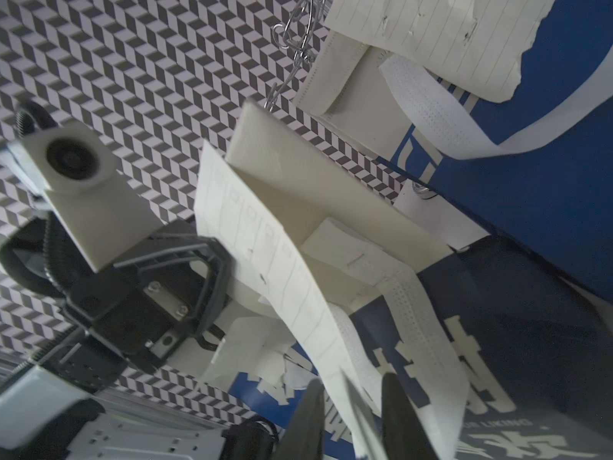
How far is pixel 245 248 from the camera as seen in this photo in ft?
0.408

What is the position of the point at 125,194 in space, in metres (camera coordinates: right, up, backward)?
(-0.126, 0.023, -0.196)

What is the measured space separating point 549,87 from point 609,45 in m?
0.027

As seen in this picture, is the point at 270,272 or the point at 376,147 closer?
the point at 270,272

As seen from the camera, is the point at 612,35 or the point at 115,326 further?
the point at 115,326

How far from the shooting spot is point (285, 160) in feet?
0.338

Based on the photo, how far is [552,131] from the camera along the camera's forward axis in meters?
0.128

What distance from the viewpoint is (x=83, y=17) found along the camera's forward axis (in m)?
0.537

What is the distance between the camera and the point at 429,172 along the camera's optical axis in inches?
6.25

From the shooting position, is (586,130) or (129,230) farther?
(129,230)

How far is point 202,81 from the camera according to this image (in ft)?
1.891

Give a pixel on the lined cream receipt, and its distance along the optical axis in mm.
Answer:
(269, 258), 115 mm

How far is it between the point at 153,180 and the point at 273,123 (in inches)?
23.90

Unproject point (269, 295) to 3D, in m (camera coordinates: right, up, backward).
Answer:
(-0.017, -0.031, -0.129)

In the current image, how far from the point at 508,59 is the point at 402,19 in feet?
0.223

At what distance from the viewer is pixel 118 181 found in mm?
195

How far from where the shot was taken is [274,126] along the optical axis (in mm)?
97

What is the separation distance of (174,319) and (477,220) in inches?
8.29
